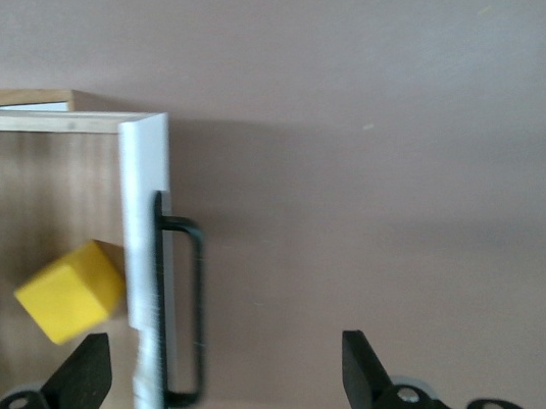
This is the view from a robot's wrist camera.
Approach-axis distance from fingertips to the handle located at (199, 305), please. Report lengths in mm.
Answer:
142 mm in the pointing direction.
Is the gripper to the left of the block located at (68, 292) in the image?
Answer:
No
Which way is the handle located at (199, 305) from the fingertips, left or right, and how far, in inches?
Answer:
1.2 in to the left, roughly.
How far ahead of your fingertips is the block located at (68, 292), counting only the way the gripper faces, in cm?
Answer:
11.6 cm or so.
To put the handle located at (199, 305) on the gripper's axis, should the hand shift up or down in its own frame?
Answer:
The gripper should go down.
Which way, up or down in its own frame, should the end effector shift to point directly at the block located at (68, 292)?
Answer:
It's down in the gripper's frame.
